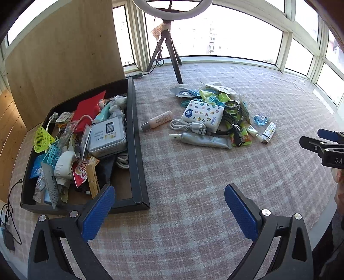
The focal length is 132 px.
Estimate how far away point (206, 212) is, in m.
0.18
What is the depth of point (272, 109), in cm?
30.7
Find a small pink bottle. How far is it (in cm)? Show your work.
Location: (158, 120)
Edges: (141, 128), (172, 113)
Apparent span = √((172 - 141)² + (128 - 113)²) = 34 px
Real span ≈ 7.3 cm
Distance = focal length · real span / apparent span = 132 · 7.3 / 34 = 28.3 cm
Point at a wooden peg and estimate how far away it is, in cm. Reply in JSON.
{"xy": [94, 179], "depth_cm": 16.2}
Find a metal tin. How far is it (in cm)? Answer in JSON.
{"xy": [107, 135], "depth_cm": 20.0}
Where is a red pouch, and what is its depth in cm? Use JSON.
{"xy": [88, 109], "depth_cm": 27.4}
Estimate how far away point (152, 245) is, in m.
0.15
